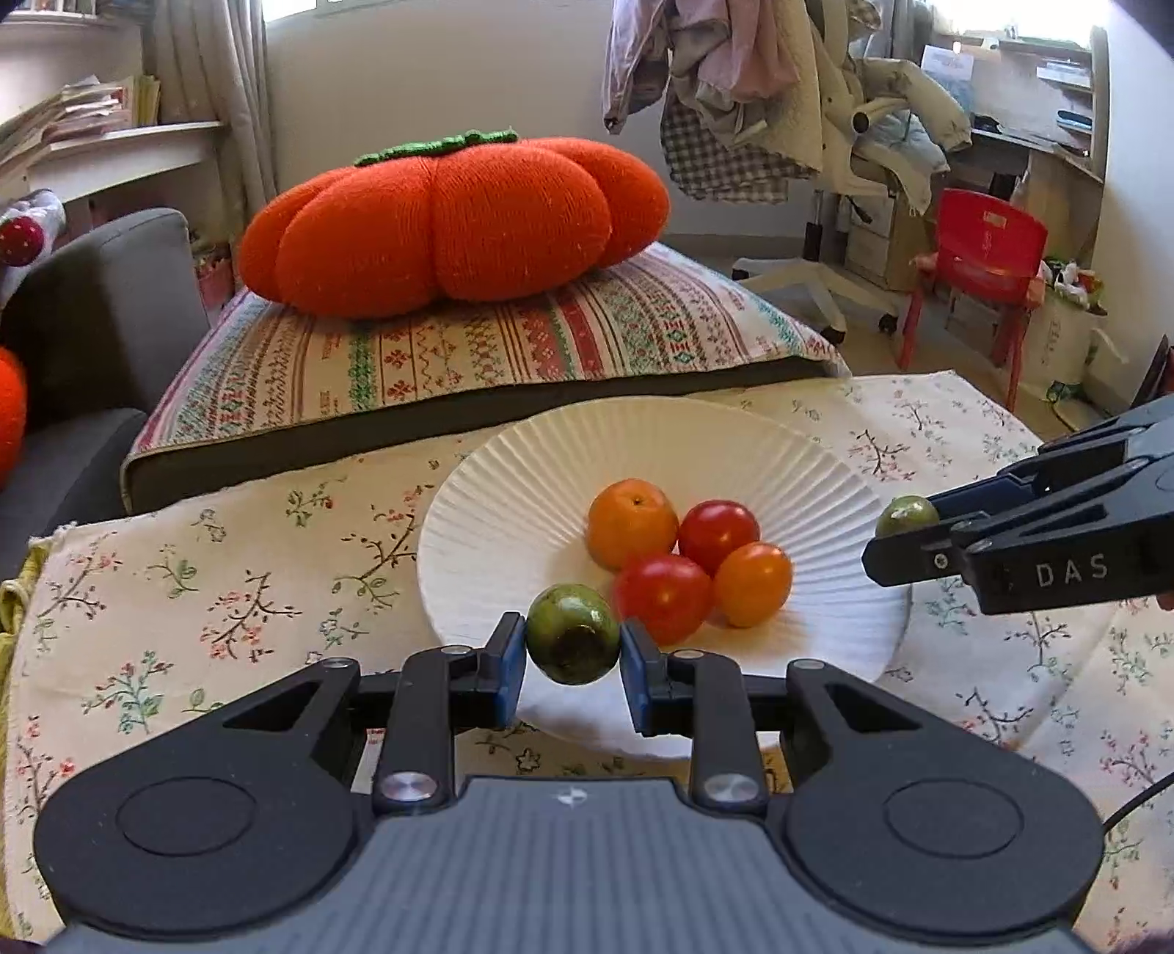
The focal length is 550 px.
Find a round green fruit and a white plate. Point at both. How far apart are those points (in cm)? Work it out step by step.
Round green fruit: at (573, 637), depth ≈ 14.1 cm
White plate: at (513, 470), depth ≈ 27.0 cm
Gap across the image ≈ 5.9 cm
Depth gap = 27.0 - 14.1 = 12.9 cm
Distance = √(gap across the image² + depth gap²) = √(5.9² + 12.9²) = 14.2 cm
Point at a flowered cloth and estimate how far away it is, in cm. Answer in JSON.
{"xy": [183, 587], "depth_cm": 23.3}
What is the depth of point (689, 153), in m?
1.07
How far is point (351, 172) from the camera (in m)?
0.36
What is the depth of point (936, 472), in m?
0.32
